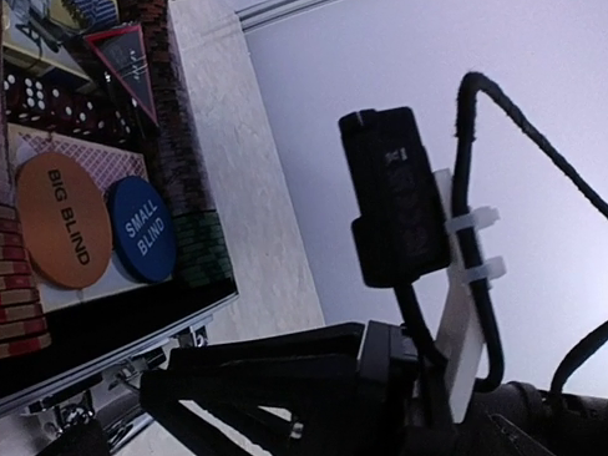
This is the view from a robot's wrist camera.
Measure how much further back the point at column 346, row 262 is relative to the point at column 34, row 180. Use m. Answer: Behind the point at column 34, row 180, at a greater camera distance, sits the point at column 346, row 262, by 0.573m.
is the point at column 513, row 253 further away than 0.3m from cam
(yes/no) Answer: Yes
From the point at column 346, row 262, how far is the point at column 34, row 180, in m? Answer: The actual distance between the point at column 346, row 262 and the point at column 34, row 180 is close to 0.598m.
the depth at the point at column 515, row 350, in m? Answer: The point at column 515, row 350 has a depth from the camera of 0.659m.
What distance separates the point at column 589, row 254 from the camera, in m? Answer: The estimated depth of the point at column 589, row 254 from the camera is 0.625m.
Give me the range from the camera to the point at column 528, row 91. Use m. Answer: From where the picture was taken, the point at column 528, row 91 is about 0.632m away.
